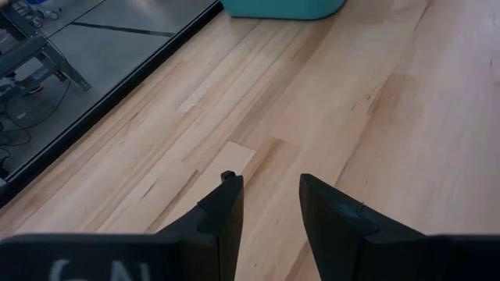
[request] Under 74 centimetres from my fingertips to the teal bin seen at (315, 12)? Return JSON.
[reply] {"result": true}
